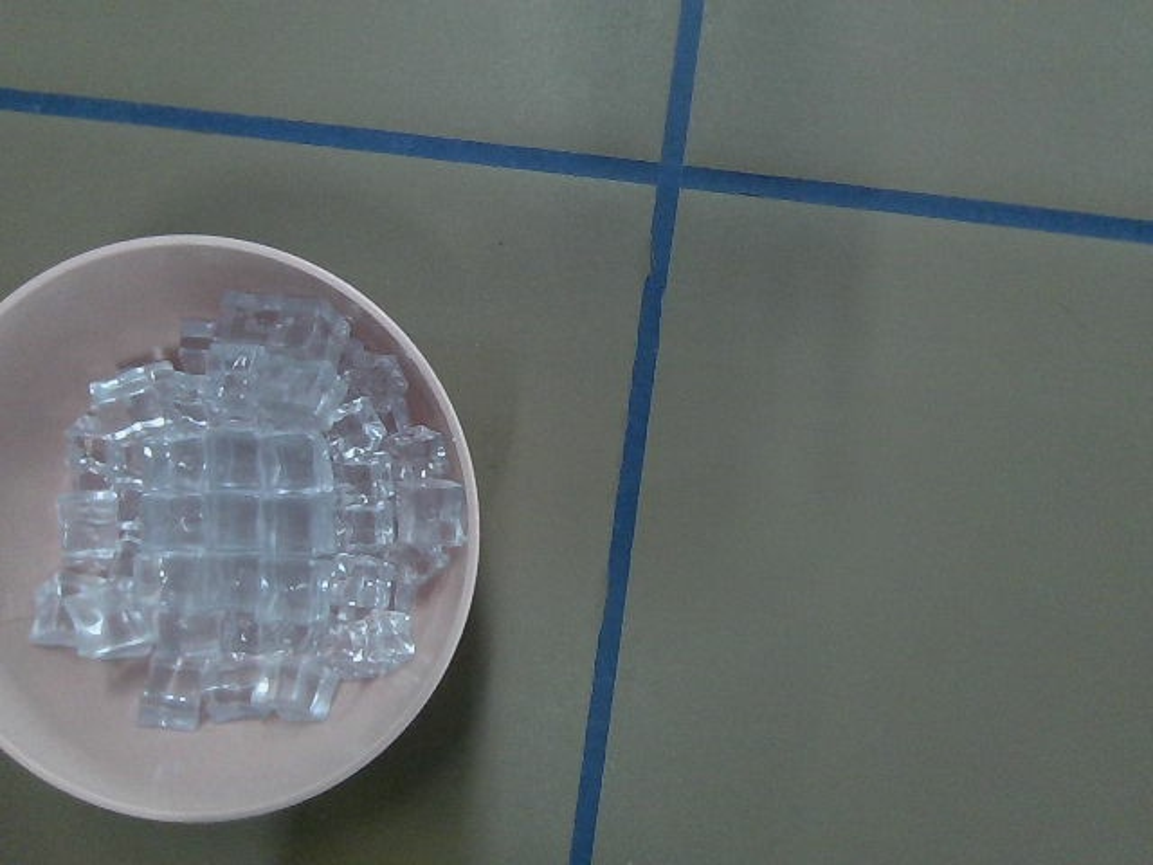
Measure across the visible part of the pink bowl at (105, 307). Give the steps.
True size: about 19.6 cm
Edge pixels: (239, 242), (239, 817)
Size in the image = 817 - 242 = 575 px
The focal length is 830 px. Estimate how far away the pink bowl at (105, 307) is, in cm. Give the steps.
Distance from the camera = focal length * true size / size in the image = 830 * 19.6 / 575 = 28.3 cm
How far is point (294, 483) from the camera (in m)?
0.319
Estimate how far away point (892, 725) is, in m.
0.375
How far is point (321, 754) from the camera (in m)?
0.310
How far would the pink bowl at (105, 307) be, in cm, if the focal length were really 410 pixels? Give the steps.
Distance from the camera = focal length * true size / size in the image = 410 * 19.6 / 575 = 14.0 cm
